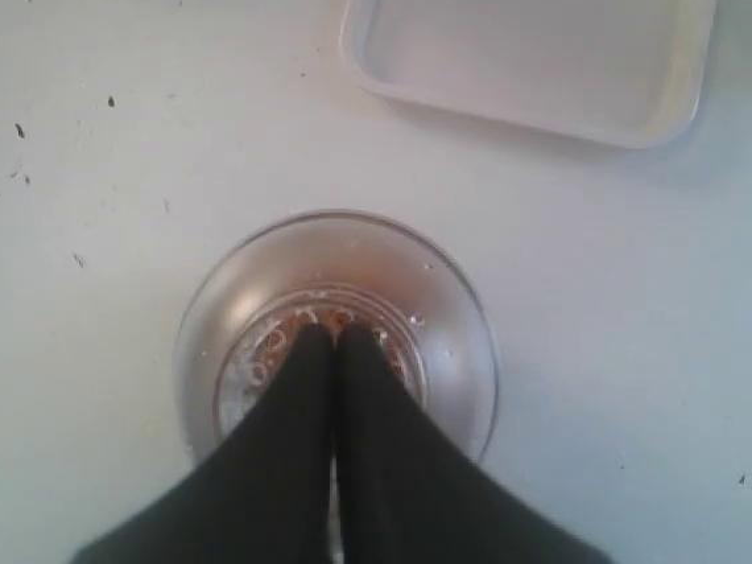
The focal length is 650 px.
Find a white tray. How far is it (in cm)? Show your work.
Location: (569, 32)
Edges: (342, 38), (707, 38)
Span in the image = 707 − 342 = 365 px
Actual span ≈ 18.0 cm
Distance from the camera = focal length × actual span ÷ span in the image = 650 × 18.0 ÷ 365 = 32.1 cm
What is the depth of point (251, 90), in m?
0.347
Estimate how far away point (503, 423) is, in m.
0.307
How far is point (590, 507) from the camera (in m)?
0.297
